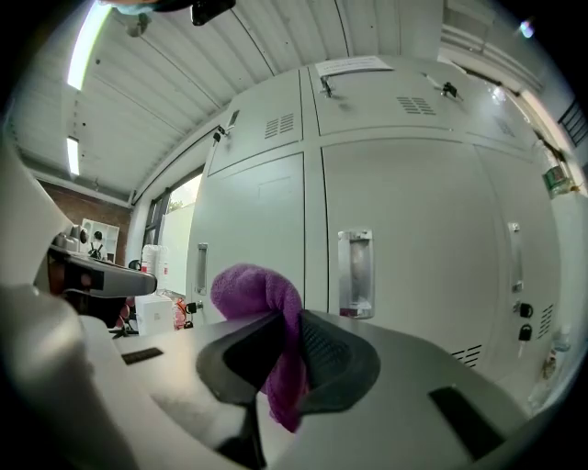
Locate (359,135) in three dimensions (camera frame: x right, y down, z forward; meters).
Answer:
(0.109, -0.170, 0.182)

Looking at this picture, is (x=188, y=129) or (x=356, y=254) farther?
(x=188, y=129)

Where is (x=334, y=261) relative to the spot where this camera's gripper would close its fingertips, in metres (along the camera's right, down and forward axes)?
(0.059, -0.026, 0.061)

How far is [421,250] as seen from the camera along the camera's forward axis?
13.1 centimetres

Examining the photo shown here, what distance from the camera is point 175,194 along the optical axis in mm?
1995

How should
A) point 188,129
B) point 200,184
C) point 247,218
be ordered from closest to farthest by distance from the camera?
point 247,218 → point 200,184 → point 188,129

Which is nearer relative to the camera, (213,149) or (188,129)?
(213,149)

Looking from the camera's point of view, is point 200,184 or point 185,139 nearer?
point 200,184

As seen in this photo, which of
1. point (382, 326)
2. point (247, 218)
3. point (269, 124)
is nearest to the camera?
point (382, 326)

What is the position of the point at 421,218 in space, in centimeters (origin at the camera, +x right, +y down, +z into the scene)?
(15.9, -2.7, 13.5)

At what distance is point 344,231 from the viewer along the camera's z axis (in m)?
0.169

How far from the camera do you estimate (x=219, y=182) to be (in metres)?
0.285

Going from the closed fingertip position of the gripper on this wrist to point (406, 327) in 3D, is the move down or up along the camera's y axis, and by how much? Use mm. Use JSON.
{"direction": "down", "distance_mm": 51}

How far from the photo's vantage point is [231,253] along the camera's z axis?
231mm

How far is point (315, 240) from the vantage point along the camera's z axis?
0.593ft

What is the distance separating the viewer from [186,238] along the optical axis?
1.577 m

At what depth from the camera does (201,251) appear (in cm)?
26.3

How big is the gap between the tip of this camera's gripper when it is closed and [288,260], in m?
0.087

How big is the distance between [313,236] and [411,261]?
4.93 inches

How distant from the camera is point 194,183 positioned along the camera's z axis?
1782mm

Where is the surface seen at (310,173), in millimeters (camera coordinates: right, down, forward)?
(28, -101, 201)

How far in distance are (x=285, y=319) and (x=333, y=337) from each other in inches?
1.74

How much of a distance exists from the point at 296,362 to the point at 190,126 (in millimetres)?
2374

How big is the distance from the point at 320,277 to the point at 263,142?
28.5cm

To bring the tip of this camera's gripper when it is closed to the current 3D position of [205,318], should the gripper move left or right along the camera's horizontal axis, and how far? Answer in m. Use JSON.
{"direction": "left", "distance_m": 0.170}

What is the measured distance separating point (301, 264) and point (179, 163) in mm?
2454

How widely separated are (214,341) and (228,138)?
17.70 inches
